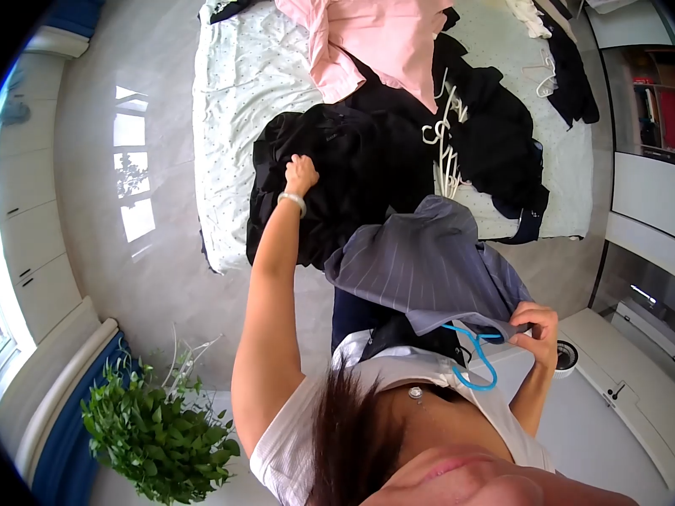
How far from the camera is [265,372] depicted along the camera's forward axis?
221mm

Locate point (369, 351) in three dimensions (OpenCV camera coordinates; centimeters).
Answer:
(6.5, 20.6, 51.5)

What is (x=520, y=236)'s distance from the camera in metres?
0.87

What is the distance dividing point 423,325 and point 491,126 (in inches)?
31.80

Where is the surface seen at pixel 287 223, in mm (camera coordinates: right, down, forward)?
(-89, -53, 454)

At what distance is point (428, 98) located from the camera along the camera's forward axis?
62.5cm

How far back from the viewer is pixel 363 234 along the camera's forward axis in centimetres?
57.7

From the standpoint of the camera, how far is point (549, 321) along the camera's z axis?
0.28 meters

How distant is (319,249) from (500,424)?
659mm

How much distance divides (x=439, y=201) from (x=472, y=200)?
0.565 feet

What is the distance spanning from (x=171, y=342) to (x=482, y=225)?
1797 millimetres

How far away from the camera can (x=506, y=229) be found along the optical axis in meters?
0.86

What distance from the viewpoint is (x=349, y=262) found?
45.2cm

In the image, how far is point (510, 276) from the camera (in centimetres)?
44.6

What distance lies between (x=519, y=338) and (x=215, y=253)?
33.96 inches

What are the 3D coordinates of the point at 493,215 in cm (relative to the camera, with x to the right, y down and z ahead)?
(58.0, -14.8, 84.2)

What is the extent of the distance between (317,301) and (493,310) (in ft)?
3.46

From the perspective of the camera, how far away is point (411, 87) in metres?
0.60
